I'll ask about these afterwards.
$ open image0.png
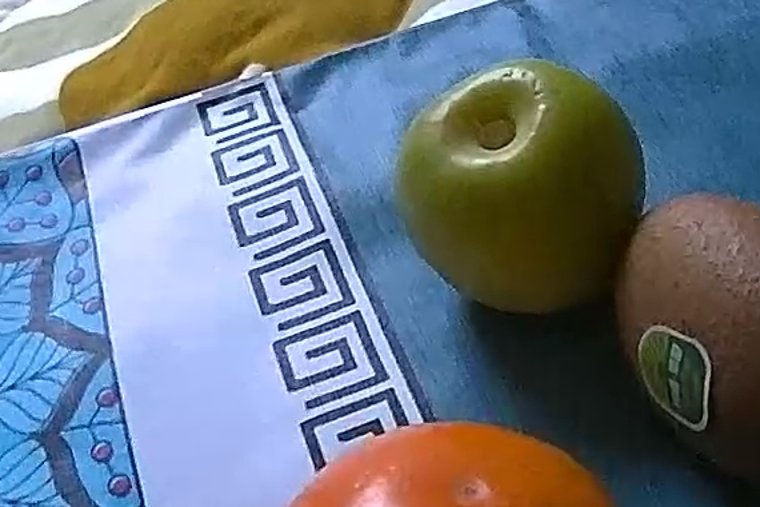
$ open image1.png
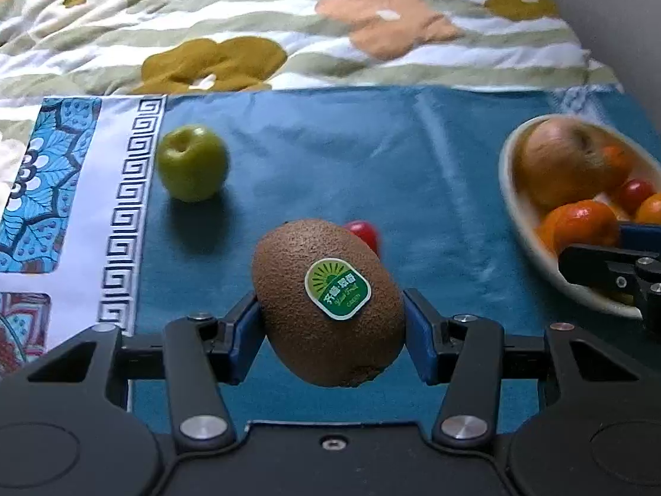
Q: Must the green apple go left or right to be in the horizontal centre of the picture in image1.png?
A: right
